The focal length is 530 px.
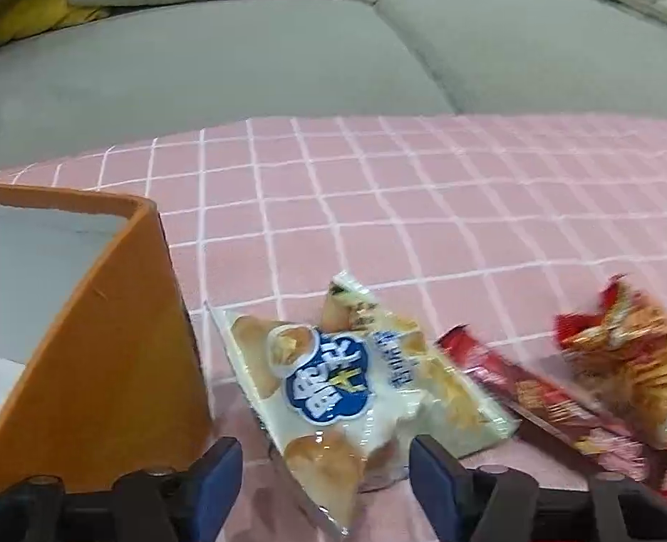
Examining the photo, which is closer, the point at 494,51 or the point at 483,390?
the point at 483,390

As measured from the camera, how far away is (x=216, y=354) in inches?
9.70

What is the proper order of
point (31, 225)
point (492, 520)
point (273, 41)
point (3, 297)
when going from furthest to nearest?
point (273, 41) > point (3, 297) > point (31, 225) > point (492, 520)

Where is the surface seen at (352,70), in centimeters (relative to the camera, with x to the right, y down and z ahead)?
(2.0, -20.9, 52.5)

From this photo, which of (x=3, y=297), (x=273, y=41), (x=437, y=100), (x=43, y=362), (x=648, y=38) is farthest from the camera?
(x=648, y=38)

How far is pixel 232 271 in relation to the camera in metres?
0.287

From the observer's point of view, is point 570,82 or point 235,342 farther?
point 570,82

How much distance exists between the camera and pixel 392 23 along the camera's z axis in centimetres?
67.1

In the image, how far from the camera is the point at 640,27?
2.539 feet

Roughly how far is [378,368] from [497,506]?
0.331ft

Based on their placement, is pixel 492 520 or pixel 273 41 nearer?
pixel 492 520

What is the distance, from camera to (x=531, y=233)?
1.050 ft

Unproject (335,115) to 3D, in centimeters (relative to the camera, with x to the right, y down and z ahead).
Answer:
(0.2, -13.7, 45.3)

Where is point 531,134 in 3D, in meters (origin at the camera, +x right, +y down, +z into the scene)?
(0.173, -0.122, 0.435)

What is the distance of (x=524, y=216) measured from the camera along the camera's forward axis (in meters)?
0.334

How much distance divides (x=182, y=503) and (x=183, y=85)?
46.4 centimetres

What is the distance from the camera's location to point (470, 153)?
39.7 centimetres

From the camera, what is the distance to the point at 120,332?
0.439 ft

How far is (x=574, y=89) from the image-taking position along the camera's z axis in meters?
0.533

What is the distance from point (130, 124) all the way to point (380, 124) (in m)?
0.215

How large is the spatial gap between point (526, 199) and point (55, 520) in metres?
0.342

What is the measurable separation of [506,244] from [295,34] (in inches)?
15.97

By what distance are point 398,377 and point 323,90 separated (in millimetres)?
368
